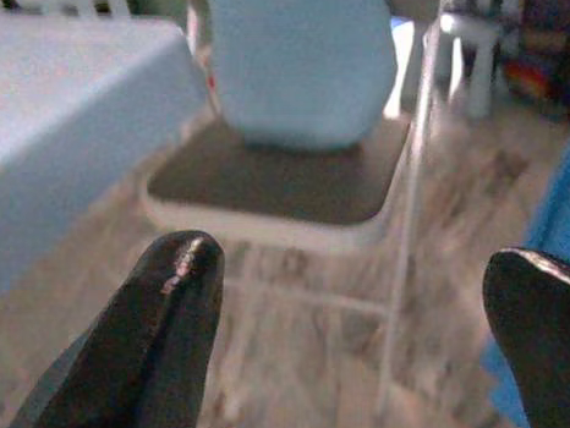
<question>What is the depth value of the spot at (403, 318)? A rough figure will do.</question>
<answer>101 centimetres</answer>
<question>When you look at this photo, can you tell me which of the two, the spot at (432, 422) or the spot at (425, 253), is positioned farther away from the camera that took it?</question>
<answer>the spot at (425, 253)</answer>
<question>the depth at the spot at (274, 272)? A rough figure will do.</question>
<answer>114 centimetres</answer>
